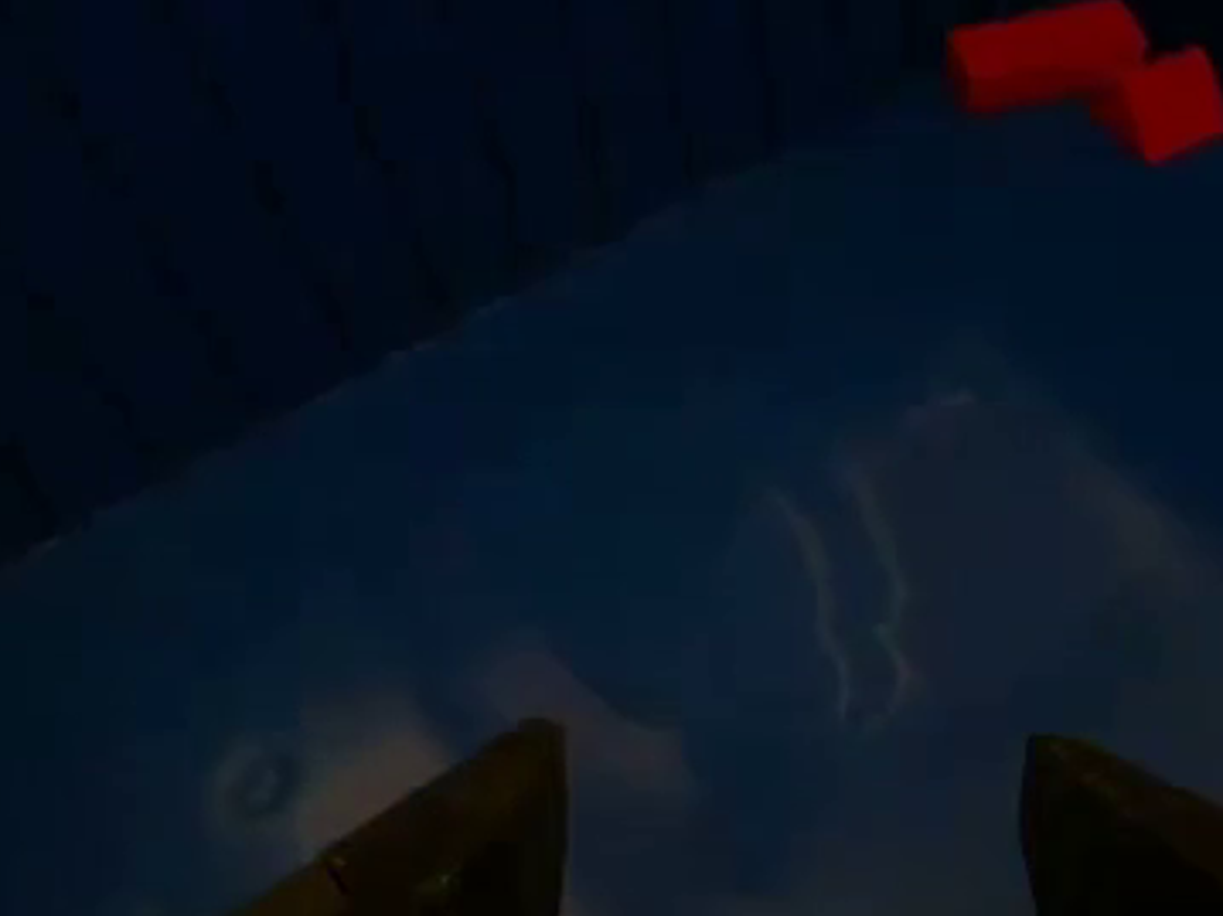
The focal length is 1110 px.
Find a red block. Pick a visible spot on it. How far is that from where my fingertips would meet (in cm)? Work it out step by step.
Where the fingertips would meet: pixel (791, 777), depth ≈ 10.9 cm
Red block: pixel (1027, 59), depth ≈ 36.7 cm
Ahead = object depth - fingertip depth = 36.7 - 10.9 = 25.8 cm
Right of the fingertips ≈ 10.4 cm
Down from the fingertips ≈ -19.6 cm
Total distance = √(ahead² + right² + down²) = √(25.8² + 10.4² + (-19.6)²) = 34.0 cm
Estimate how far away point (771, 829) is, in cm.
24.1
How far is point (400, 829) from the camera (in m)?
0.08
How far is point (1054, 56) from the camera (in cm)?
36.6
